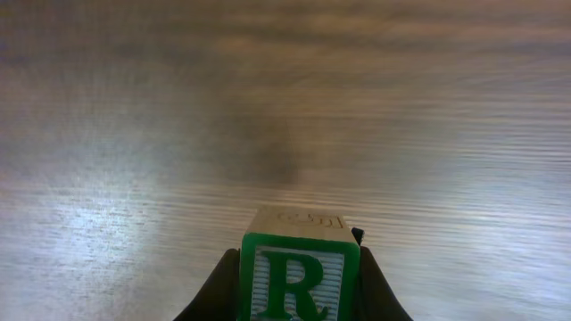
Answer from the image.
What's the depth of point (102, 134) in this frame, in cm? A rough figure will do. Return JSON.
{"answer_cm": 13}
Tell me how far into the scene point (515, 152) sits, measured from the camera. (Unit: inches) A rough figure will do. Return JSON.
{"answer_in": 4}
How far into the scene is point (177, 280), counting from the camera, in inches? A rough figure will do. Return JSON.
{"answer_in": 6}
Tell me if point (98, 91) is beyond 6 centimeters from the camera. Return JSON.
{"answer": true}
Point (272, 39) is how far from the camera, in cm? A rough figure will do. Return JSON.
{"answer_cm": 11}
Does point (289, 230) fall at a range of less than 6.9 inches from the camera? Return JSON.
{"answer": true}
